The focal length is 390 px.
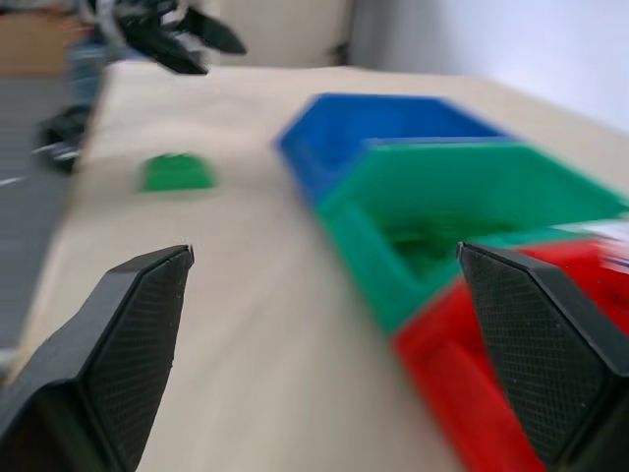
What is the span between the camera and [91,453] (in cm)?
5.8

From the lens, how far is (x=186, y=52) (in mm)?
326

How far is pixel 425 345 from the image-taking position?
180mm

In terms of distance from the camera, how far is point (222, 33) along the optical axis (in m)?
0.361

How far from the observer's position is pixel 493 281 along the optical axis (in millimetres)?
86

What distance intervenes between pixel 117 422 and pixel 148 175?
0.292 m

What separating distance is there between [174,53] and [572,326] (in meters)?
0.346

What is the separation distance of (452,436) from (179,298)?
138 millimetres

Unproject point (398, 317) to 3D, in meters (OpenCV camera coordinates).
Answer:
(0.046, 0.042, 0.198)

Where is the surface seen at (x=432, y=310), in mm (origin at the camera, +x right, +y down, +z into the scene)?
(58, 36, 183)

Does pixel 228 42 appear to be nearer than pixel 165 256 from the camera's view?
No

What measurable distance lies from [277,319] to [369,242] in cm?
7.1

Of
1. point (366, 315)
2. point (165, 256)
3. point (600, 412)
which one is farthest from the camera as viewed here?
point (366, 315)

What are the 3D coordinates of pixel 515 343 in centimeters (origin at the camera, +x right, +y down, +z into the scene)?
(4.1, 2.2, 7.7)

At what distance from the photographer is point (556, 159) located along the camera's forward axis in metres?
0.283

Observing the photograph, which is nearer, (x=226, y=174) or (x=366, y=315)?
(x=366, y=315)

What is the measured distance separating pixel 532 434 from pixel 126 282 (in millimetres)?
81

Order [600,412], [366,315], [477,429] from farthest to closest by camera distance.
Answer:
[366,315], [477,429], [600,412]

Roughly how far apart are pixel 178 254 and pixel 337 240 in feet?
0.556

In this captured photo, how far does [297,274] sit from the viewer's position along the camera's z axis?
0.859 ft

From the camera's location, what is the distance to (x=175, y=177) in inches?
12.92

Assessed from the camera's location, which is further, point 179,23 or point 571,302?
point 179,23

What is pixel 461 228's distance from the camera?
294 millimetres
